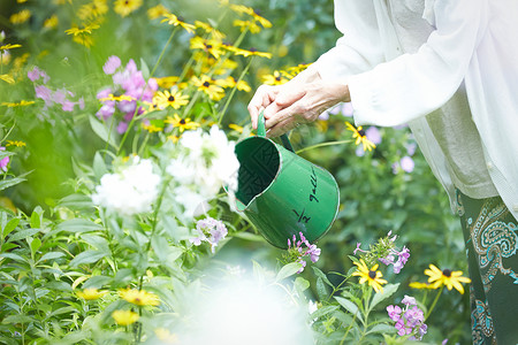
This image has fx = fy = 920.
I'd like the distance from the camera to the green watering can.
A: 85 cm
B: 127 cm
Answer: B: 127 cm
Compare the depth of the surface at [471, 13] and the surface at [108, 90]; which is closer to the camera?
A: the surface at [108, 90]
B: the surface at [471, 13]
Answer: B: the surface at [471, 13]
Does the gap between the lens and the surface at [493, 166] exceed 300 cm?
A: Yes
B: No
Answer: B: No
Please tell me the depth of the surface at [5, 250] as seen from the camera.
A: 264 cm
B: 134 cm
Answer: B: 134 cm
